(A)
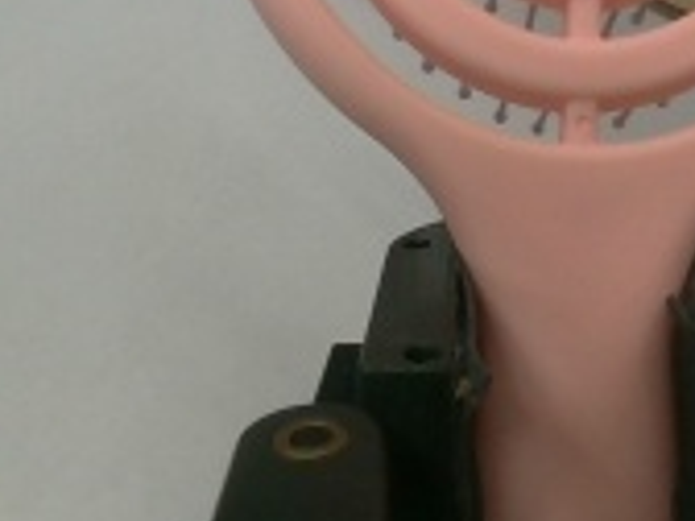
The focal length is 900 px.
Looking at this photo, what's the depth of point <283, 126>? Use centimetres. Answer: 21.9
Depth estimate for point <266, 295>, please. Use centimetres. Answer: 19.2
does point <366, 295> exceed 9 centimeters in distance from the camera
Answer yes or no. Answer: yes
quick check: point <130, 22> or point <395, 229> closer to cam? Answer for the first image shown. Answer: point <395, 229>
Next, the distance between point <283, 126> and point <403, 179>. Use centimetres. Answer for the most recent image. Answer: 3.4
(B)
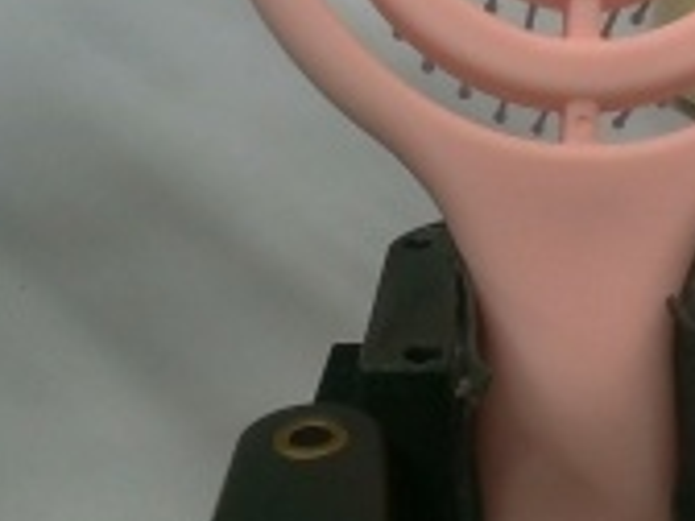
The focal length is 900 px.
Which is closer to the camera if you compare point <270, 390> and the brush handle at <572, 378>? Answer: brush handle at <572, 378>
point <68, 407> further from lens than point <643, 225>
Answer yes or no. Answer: yes
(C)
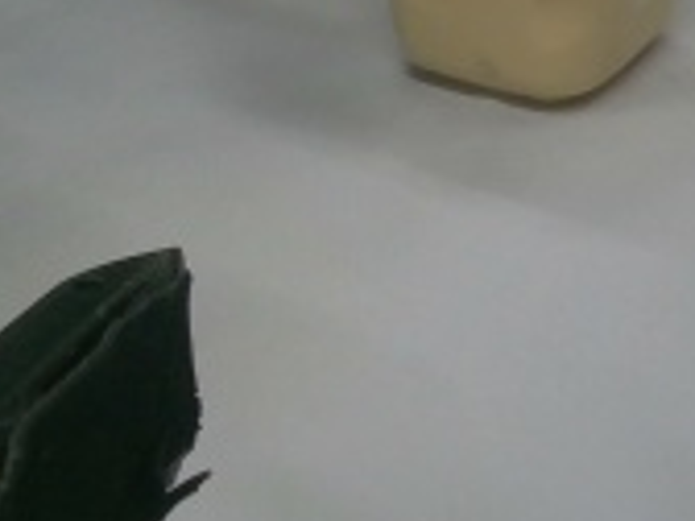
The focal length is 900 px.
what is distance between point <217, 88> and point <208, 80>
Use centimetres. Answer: 0.9
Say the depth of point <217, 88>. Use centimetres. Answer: 33.9
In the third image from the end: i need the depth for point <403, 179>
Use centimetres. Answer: 20.5
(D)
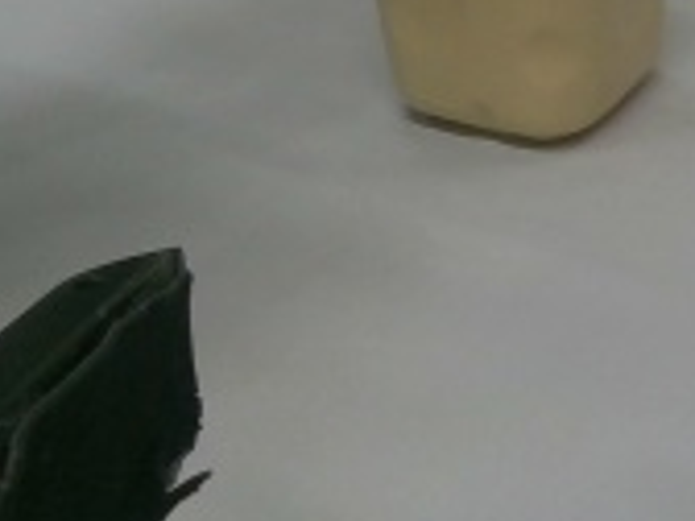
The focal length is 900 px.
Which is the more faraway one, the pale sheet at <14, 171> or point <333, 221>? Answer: pale sheet at <14, 171>
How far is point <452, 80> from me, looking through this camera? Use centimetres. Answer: 30.0
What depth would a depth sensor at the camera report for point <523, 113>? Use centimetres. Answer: 29.0
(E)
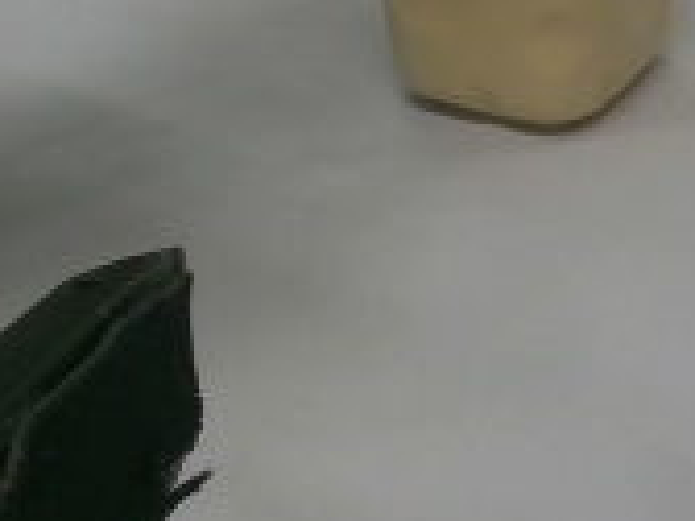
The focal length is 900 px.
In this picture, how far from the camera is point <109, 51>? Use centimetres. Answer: 41.5
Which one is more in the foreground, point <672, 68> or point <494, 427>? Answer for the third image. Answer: point <494, 427>
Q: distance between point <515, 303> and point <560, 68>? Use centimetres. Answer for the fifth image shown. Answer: 8.6
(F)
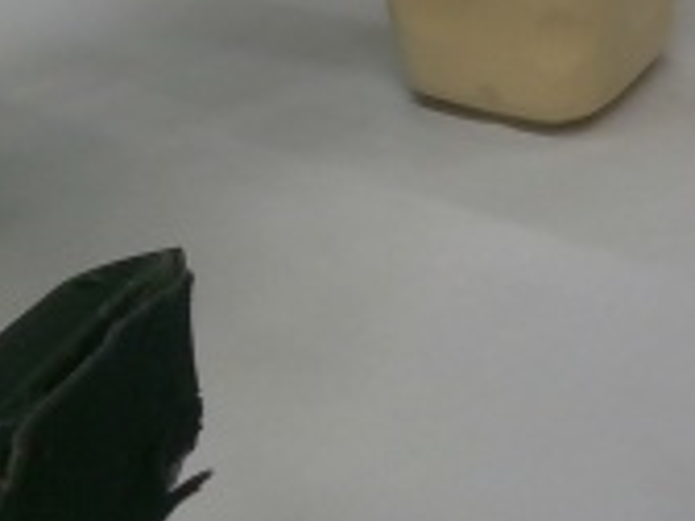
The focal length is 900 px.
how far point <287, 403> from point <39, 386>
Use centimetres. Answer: 15.0
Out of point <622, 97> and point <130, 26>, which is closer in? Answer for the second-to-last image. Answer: point <622, 97>
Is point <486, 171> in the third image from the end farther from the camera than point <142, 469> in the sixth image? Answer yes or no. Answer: yes
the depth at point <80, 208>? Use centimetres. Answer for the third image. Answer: 28.8
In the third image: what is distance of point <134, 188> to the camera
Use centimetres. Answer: 29.2
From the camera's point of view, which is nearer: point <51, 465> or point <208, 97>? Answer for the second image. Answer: point <51, 465>
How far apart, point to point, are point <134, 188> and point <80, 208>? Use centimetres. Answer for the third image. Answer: 1.7
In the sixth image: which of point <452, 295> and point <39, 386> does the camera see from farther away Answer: point <452, 295>
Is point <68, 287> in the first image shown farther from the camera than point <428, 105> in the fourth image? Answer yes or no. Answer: no
